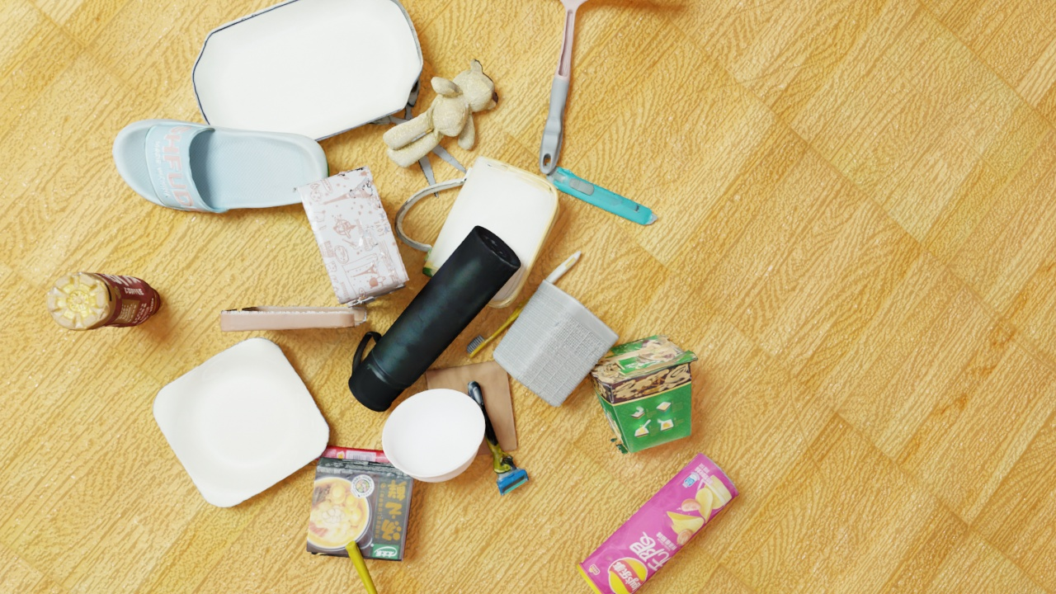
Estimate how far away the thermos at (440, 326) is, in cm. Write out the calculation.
Edge pixels: (506, 243), (354, 397)
Actual size across the line of sight ≈ 24.7 cm
Apparent size = √((506 - 354)² + (397 - 243)²) = 216 px
Focal length ≈ 760 px
Depth = focal length · actual size / apparent size = 760 · 24.7 / 216 = 86.9 cm
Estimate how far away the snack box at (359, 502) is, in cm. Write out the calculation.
Edge pixels: (311, 504), (408, 515)
Actual size across the line of sight ≈ 11.5 cm
Apparent size = √((408 - 311)² + (515 - 504)²) = 98 px
Depth = focal length · actual size / apparent size = 760 · 11.5 / 98 = 89.2 cm
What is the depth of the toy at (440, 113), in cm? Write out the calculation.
Edge pixels: (480, 63), (395, 163)
Actual size across the line of sight ≈ 15.6 cm
Apparent size = √((480 - 395)² + (163 - 63)²) = 131 px
Depth = focal length · actual size / apparent size = 760 · 15.6 / 131 = 90.5 cm
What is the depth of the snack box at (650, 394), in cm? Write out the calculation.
Edge pixels: (643, 338), (643, 449)
Actual size across the line of sight ≈ 13.5 cm
Apparent size = 449 - 338 = 111 px
Depth = focal length · actual size / apparent size = 760 · 13.5 / 111 = 92.4 cm
